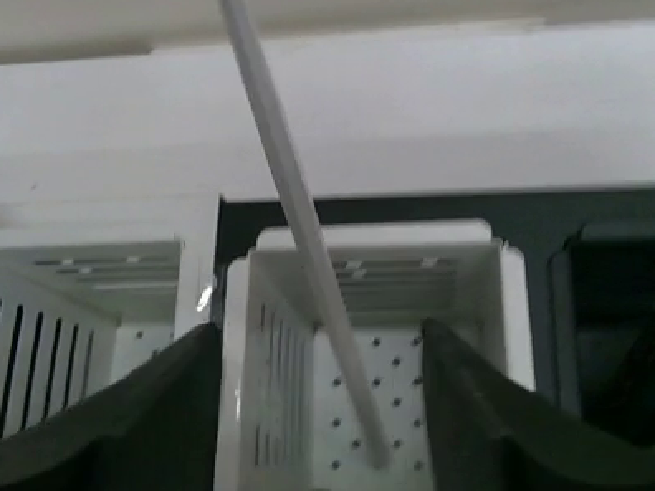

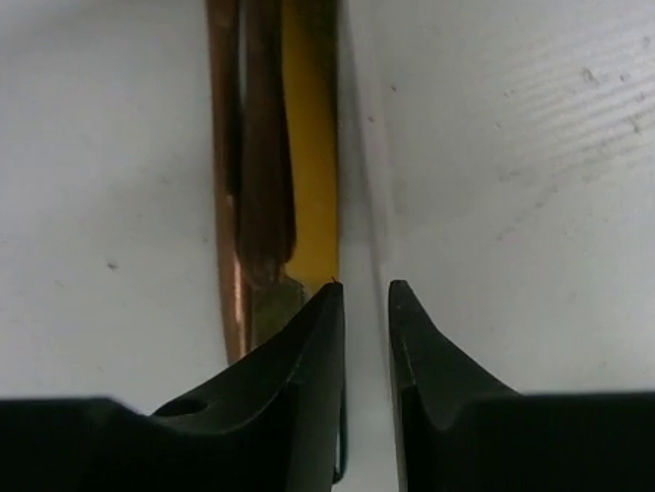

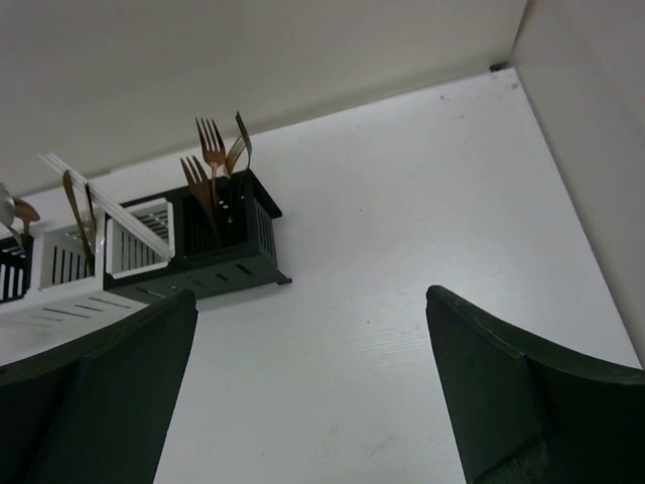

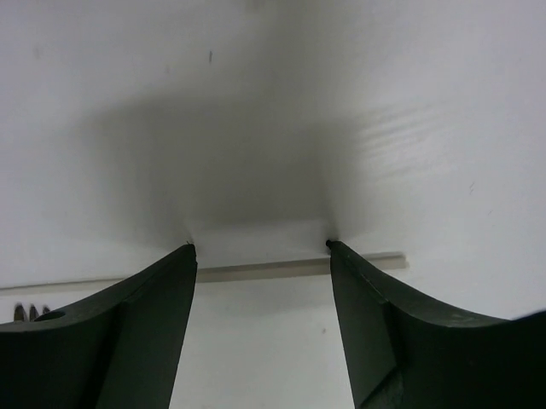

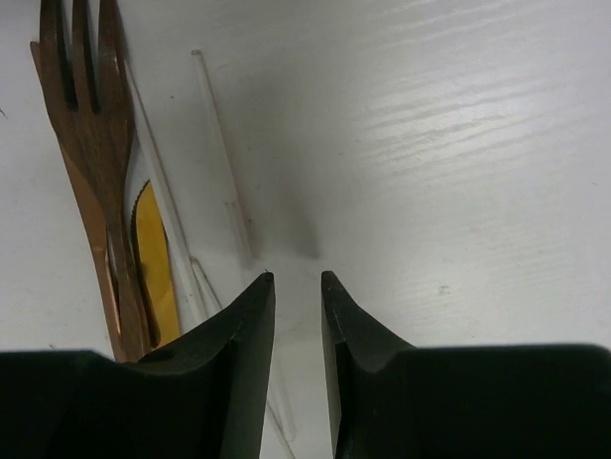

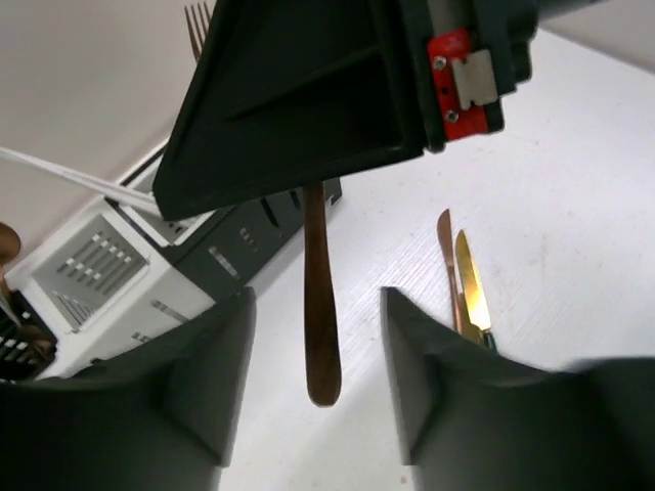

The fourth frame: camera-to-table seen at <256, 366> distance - 206 mm
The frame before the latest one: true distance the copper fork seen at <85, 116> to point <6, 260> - 89 mm
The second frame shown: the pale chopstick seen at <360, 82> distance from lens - 138 mm
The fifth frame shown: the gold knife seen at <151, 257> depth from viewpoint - 160 mm
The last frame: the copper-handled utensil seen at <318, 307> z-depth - 130 mm
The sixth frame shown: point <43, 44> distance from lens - 386 mm
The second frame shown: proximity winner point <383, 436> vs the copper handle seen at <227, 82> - the copper handle seen at <227, 82>
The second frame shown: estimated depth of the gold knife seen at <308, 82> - 139 mm
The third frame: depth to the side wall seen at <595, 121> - 438 mm
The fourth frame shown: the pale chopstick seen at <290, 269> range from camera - 160 mm
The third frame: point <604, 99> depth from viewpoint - 416 mm
